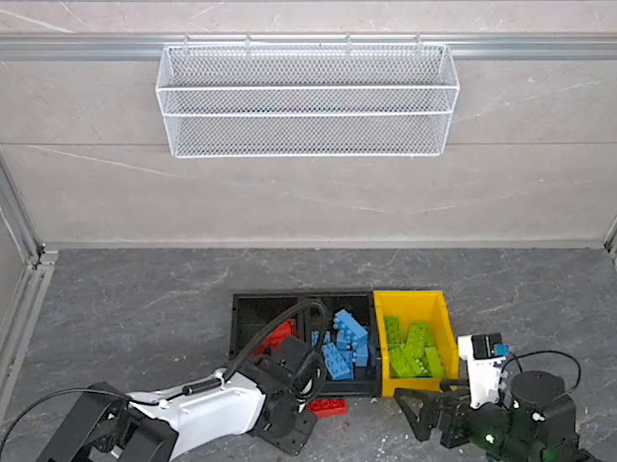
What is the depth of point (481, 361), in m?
0.764
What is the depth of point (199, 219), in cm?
122.8
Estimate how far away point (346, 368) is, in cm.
100.3
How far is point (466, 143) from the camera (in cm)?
108.1
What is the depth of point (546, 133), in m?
1.075
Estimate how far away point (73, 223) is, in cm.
124.2
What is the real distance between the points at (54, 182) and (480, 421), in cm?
86.8
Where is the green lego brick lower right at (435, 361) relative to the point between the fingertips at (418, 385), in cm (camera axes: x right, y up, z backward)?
6.0, 1.8, -16.0
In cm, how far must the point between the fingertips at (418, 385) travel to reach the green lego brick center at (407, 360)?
17.7
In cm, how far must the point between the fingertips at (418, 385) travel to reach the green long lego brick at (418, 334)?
20.9
